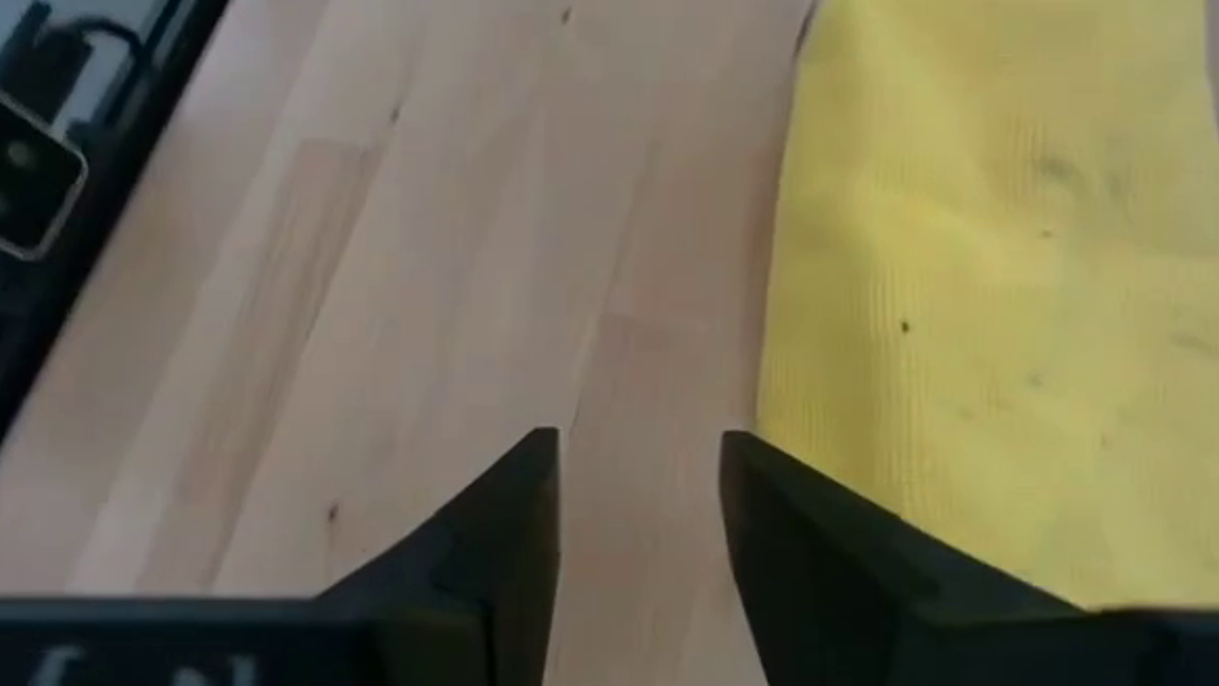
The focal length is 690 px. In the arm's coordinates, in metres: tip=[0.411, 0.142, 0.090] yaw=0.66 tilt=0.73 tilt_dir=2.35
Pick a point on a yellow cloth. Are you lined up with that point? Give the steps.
Yellow cloth: at (983, 300)
Spot straight below the gripper: (640, 544)
Error right in the image ≈ 0.089 m
Error up in the image ≈ 0.055 m
Image right, in the arm's axes = (cos(yaw), sin(yaw)) = (cos(0.66), sin(0.66)) = (0.790, 0.613)
Image up, in the arm's axes = (-sin(yaw), cos(yaw)) = (-0.613, 0.790)
Move = error right × image right + error up × image up = 0.089 × (0.790, 0.613) + 0.055 × (-0.613, 0.790) = (0.037, 0.098) m
New position = tip + move = (0.411, 0.142) + (0.037, 0.098) = (0.448, 0.240) m
Length of the move = √(0.037² + 0.098²) = 0.105 m
Lined up (within 0.02 m)? 0.105 ≥ 0.02, so no
